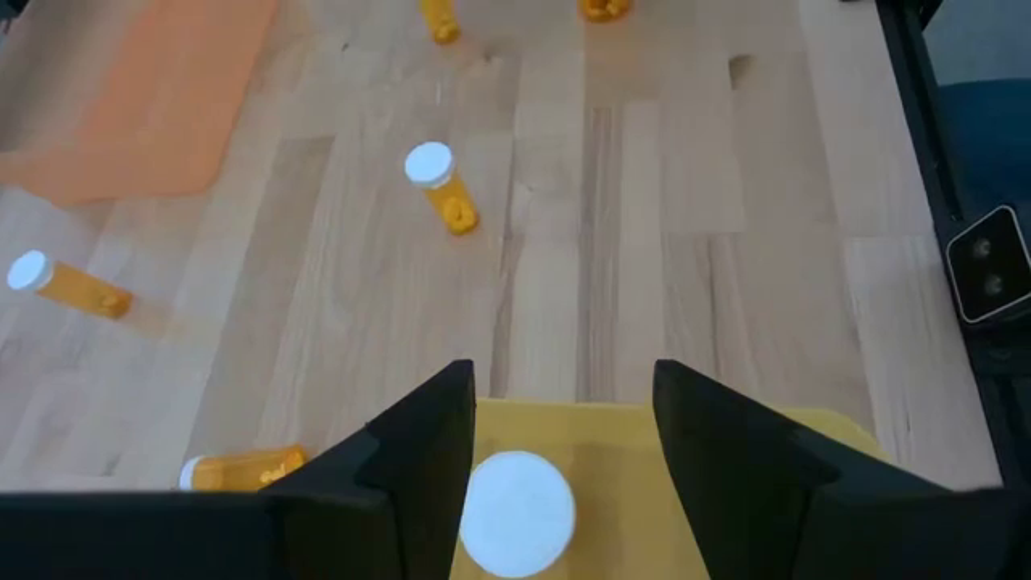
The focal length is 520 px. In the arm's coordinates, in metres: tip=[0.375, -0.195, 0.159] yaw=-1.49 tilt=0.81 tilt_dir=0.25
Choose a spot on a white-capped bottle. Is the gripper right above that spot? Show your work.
White-capped bottle: at (516, 514)
Going straight down, the gripper lands at: (601, 475)
Offset right in the image ≈ -0.030 m
Offset up in the image ≈ -0.021 m
Image right, in the arm's axes = (cos(yaw), sin(yaw)) = (cos(-1.49), sin(-1.49)) = (0.081, -0.997)
Image up, in the arm's axes = (-sin(yaw), cos(yaw)) = (0.997, 0.081)
Move = offset right × image right + offset up × image up = -0.030 × (0.081, -0.997) + (-0.021) × (0.997, 0.081) = (-0.023, 0.028) m
Goal = tip + move = (0.375, -0.195) + (-0.023, 0.028) = (0.352, -0.167) m
Length of the move = √((-0.023)² + 0.028²) = 0.036 m
Lined up (within 0.02 m)? 0.036 ≥ 0.02, so no
